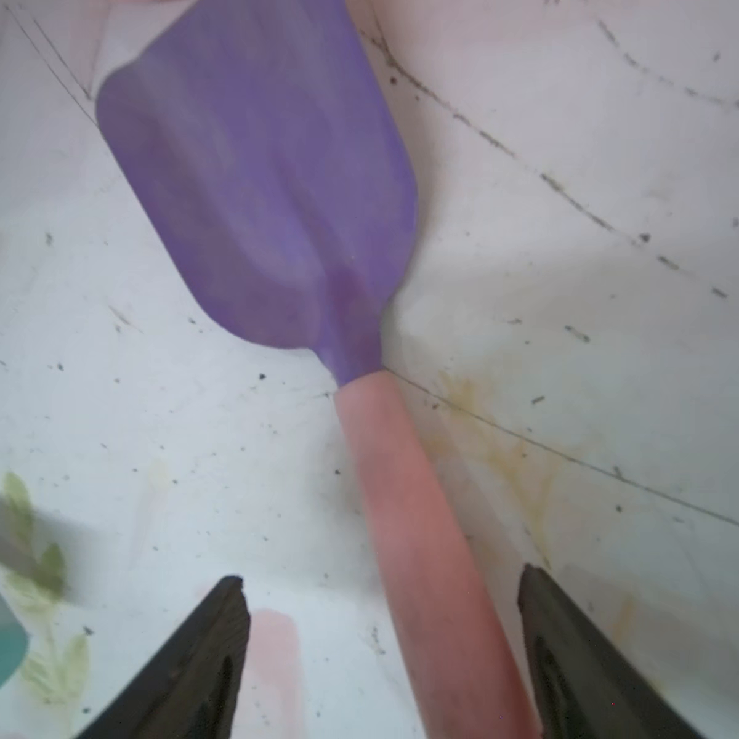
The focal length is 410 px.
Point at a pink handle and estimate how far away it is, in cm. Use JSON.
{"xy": [468, 688], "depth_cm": 8.4}
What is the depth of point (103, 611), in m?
0.151
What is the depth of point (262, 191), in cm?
11.5
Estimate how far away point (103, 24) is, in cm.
14.3
